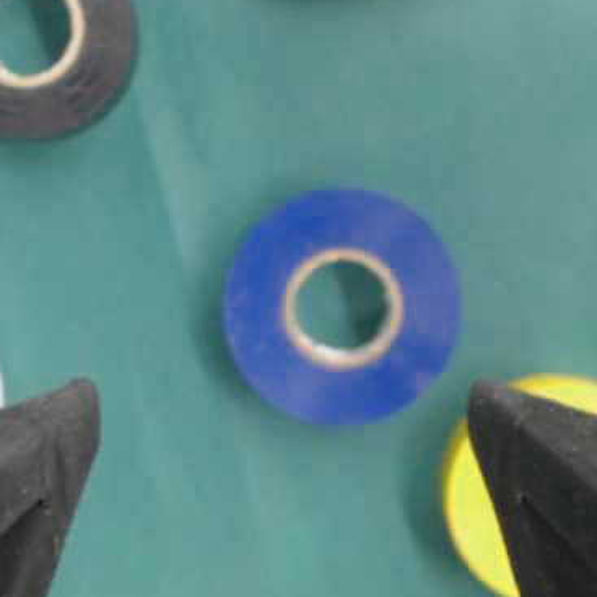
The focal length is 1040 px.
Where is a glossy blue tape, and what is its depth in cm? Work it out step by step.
Pixel: (344, 305)
Opposite edges: (223, 307), (459, 307)
Span in pixels = 459 - 223 = 236 px
Physical span ≈ 7.5 cm
Distance = focal length · physical span / span in pixels = 1040 · 7.5 / 236 = 33.1 cm
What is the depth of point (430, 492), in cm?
35.1
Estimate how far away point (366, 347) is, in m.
0.335
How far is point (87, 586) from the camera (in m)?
0.356
